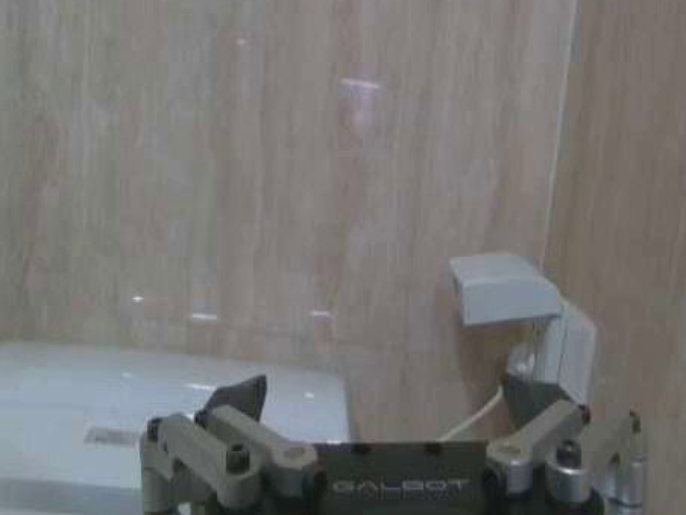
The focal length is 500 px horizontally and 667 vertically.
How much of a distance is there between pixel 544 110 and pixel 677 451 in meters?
0.368

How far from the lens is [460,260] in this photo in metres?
0.620

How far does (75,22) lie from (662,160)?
0.688 m

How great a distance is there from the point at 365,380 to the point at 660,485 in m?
0.371

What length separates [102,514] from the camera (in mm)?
387

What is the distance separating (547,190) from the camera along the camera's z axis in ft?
2.207

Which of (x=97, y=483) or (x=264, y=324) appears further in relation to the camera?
(x=264, y=324)

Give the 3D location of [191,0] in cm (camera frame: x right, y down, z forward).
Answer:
(-19.2, -24.5, 62.9)

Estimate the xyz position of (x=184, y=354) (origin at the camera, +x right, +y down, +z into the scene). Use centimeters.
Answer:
(-21.8, 9.9, 69.1)

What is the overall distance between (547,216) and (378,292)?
25.0cm

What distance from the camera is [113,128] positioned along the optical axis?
649 millimetres

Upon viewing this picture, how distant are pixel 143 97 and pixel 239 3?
154 mm

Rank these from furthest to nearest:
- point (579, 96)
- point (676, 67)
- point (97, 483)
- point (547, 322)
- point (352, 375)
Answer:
point (352, 375) > point (579, 96) > point (547, 322) > point (676, 67) > point (97, 483)

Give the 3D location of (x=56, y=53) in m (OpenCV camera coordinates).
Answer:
(-0.363, -0.194, 0.636)

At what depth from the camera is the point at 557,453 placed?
0.464 feet

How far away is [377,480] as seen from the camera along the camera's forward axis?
137mm

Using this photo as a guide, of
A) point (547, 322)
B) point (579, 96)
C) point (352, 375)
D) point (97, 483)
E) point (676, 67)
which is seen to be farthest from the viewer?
point (352, 375)

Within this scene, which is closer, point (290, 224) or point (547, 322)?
point (547, 322)

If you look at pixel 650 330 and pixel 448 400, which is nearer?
pixel 650 330

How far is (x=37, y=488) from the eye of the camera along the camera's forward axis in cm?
39.8

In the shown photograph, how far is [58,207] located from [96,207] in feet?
0.160

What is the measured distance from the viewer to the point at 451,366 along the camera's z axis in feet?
2.304

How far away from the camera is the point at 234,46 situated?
0.637 m
